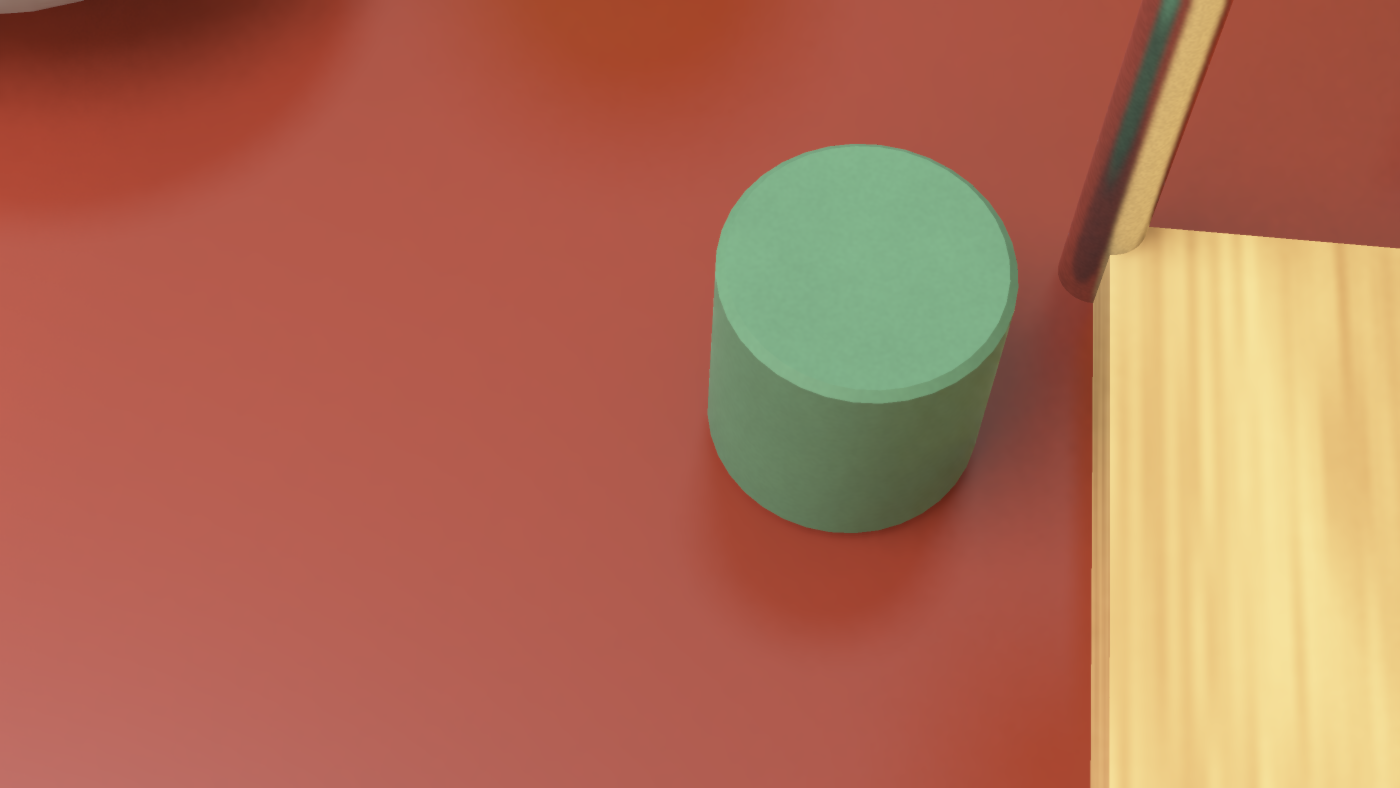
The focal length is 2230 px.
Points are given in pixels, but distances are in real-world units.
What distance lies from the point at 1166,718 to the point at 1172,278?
0.215 ft

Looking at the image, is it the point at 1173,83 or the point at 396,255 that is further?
the point at 396,255

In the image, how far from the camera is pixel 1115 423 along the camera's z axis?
0.30 metres

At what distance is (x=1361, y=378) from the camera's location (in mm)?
306

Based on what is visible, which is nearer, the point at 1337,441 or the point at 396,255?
the point at 1337,441

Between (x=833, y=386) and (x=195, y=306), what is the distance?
10.3 centimetres

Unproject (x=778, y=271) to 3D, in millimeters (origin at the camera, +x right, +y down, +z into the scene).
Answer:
(10, -15, 281)

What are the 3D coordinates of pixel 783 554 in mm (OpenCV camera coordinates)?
(12, 22, 307)

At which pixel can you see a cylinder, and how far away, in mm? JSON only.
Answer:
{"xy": [856, 334], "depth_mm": 277}

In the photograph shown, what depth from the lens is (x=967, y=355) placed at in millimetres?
276

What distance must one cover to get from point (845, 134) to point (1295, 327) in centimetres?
7.4

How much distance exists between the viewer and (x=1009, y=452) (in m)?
0.32

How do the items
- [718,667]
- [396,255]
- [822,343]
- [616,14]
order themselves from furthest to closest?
[616,14] → [396,255] → [718,667] → [822,343]

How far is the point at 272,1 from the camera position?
0.35 m

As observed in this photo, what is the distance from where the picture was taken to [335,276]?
32.6cm

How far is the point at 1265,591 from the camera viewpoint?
0.29 meters

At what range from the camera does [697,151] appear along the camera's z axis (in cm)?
33.8
